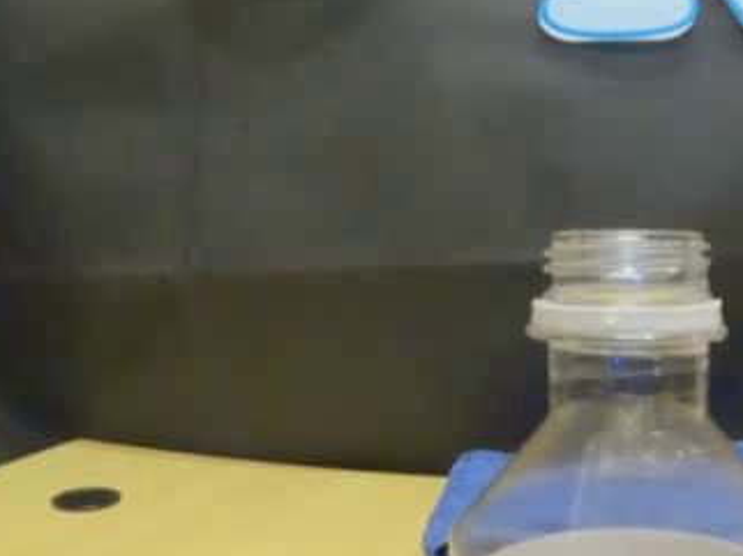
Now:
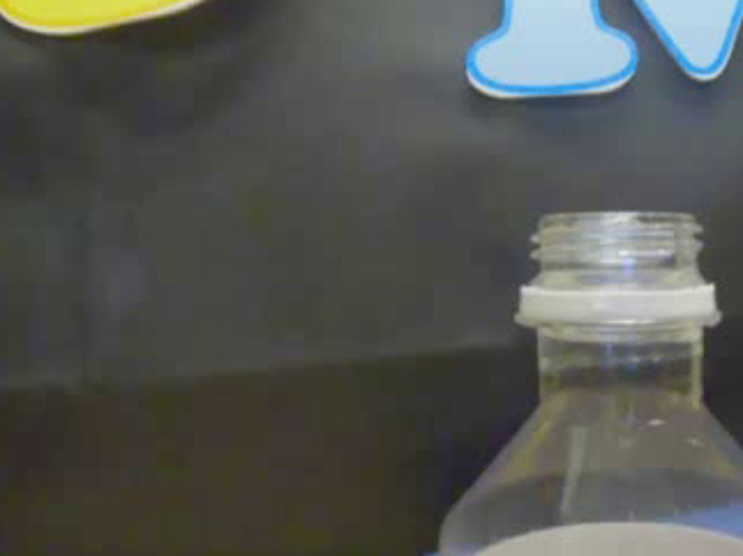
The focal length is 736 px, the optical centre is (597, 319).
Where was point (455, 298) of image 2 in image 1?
[514, 217]
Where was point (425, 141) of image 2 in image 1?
[499, 78]
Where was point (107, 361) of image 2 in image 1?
[211, 263]
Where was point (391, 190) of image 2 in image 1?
[473, 124]
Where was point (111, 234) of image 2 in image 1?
[221, 153]
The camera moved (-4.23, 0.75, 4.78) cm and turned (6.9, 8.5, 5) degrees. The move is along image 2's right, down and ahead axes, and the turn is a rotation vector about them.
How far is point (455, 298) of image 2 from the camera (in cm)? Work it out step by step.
In image 1: (514, 217)
Lens distortion: too large to triangulate
Depth by eye ≈ 46.6 cm
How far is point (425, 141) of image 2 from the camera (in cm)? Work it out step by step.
In image 1: (499, 78)
Lens distortion: too large to triangulate
Depth by eye ≈ 46.0 cm
